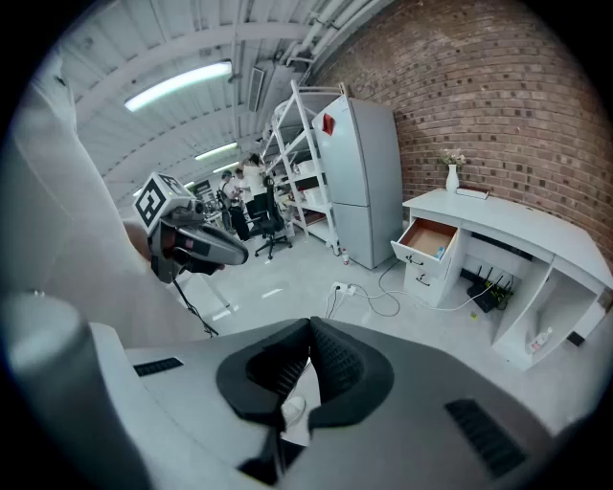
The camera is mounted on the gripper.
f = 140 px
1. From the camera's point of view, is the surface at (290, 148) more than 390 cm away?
no
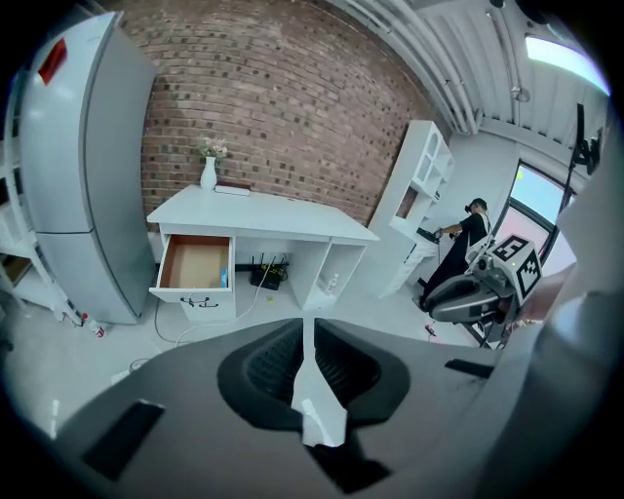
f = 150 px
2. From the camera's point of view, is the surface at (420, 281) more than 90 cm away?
yes
